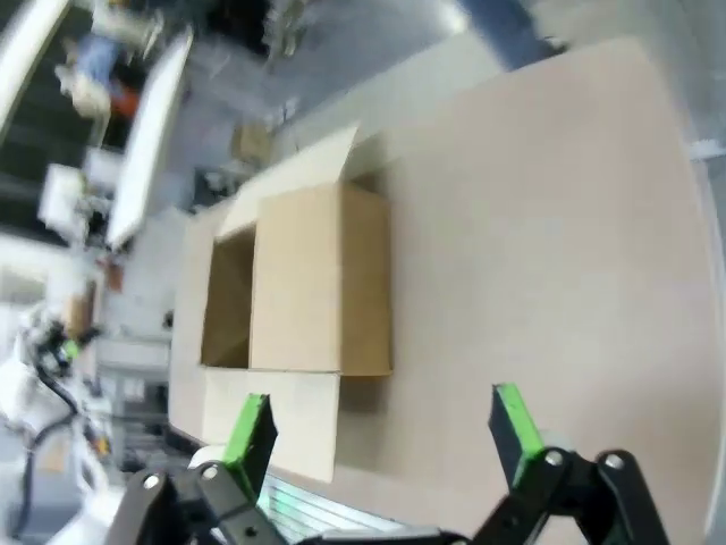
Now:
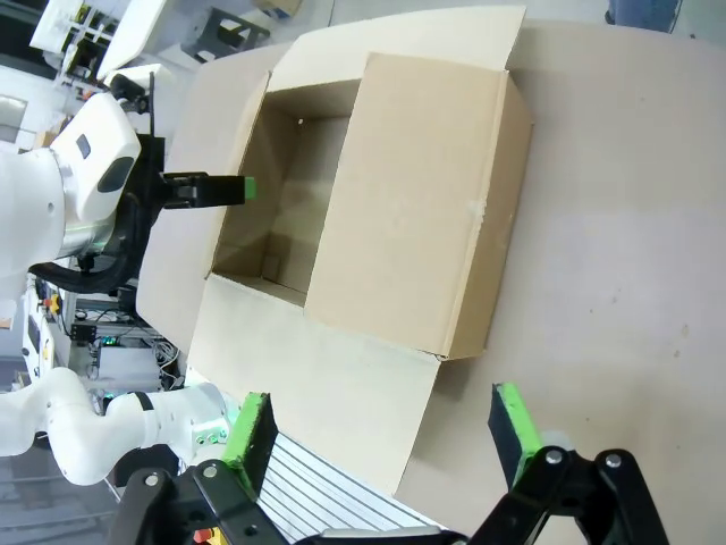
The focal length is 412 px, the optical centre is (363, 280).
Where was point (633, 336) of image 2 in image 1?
[487, 325]
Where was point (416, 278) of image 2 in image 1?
[309, 325]
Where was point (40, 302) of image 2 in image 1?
[90, 445]
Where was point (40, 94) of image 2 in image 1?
[58, 261]
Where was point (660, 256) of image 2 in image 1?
[491, 259]
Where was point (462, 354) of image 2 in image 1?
[362, 372]
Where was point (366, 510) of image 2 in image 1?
out of view
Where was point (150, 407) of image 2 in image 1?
hidden
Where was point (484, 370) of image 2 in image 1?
[398, 387]
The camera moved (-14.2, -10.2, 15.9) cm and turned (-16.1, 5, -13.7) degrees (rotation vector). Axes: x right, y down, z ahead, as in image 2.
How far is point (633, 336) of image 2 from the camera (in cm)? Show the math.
In image 1: (487, 325)
Lens distortion: too large to triangulate
Estimated depth ≈ 31.6 cm
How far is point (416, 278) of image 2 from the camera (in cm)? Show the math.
In image 1: (309, 325)
Lens distortion: small
With the camera's turn undone = (309, 325) rotated by (16.1, -5, 13.7) degrees = (276, 190)
Disparity in x = 276 − 416 = -140 px
Pixels from centre = 276 − 363 = -87 px
Depth = (focal length × move right − pixels from centre × move ahead) ÷ disparity = (412 × (-14.2) − (-87) × 15.9) ÷ (-140) = (-5850.4 − (-1383.3)) ÷ (-140) = -4467.1 ÷ (-140) = 31.9 cm
